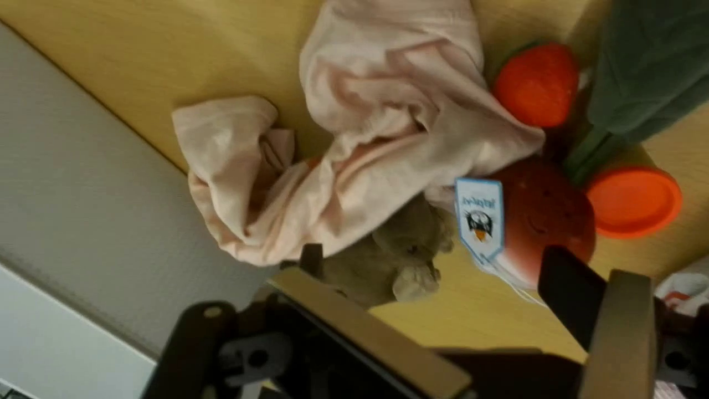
Question: Give me the range from the camera to the small red strawberry-shaped toy at pixel column 537, row 83. [inches] A rough figure will do. Return JSON.
Answer: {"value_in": 9}

Question: How far back from the lens is the round red plush toy at pixel column 548, row 215 in inches? A rough figure will do. Return JSON.
Answer: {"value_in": 9}

Question: what depth is the brown plush animal at pixel column 366, row 271 at
[inches] A rough figure will do. Return JSON.
Answer: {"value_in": 12}

Question: The surface at column 99, row 132 is less than 8.3 inches from camera, true? Return JSON.
Answer: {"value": false}

Question: Looking at this photo, is the surface at column 383, row 226 farther from the camera than the surface at column 1, row 331? Return JSON.
Answer: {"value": false}

Question: Okay, the surface at column 467, row 112 versus the surface at column 455, row 259: which one's closer to the camera? Return JSON.
Answer: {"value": "surface at column 467, row 112"}

Question: What's the z-distance of the surface at column 449, row 208 from the camera in inches? A rough figure will do. Return JSON.
Answer: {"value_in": 10}

